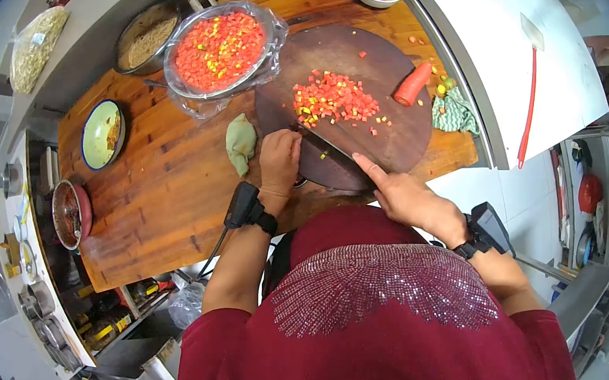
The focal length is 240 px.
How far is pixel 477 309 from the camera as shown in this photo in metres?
0.144

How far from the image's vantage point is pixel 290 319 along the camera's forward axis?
0.173 m

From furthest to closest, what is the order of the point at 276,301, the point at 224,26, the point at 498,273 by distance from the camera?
the point at 224,26, the point at 498,273, the point at 276,301

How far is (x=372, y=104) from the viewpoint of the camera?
0.412 metres

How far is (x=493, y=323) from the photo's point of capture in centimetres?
13.0

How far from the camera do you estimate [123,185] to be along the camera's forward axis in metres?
0.492

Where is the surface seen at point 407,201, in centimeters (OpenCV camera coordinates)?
(13.6, 1.4, 29.8)

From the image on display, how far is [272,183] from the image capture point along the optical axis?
1.284 feet

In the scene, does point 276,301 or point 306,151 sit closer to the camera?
point 276,301

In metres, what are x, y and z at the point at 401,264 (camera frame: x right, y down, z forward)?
(0.087, 0.065, 0.195)

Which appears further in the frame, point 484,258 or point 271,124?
point 271,124

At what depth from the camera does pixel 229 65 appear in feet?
1.311

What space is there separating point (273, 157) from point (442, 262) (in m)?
0.288

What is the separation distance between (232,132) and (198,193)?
0.154 meters

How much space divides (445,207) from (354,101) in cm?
24.3

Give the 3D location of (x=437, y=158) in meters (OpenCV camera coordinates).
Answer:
(0.290, -0.072, 0.468)

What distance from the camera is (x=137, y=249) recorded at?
49.7 centimetres

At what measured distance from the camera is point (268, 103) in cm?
43.5

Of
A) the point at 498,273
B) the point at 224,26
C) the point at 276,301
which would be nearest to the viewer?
the point at 276,301

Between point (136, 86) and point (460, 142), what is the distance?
819 millimetres

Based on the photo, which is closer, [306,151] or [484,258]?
[484,258]

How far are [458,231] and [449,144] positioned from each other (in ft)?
0.943

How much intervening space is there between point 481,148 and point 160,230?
796 mm
